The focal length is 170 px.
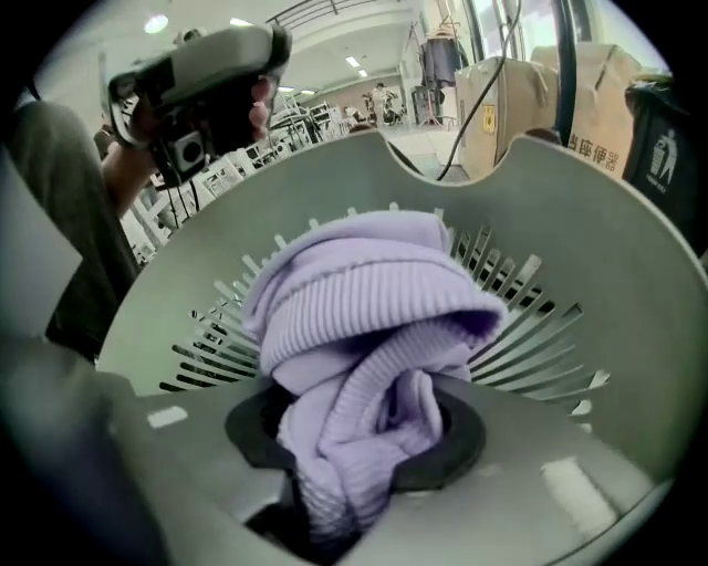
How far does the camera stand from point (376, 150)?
10.4cm

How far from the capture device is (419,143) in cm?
114.2

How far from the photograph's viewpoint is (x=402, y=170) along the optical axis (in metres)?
0.110

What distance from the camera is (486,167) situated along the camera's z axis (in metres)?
0.410

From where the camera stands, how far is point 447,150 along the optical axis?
2.859 feet

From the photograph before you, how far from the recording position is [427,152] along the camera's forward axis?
3.030ft

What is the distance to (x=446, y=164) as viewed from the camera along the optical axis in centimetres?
72.7
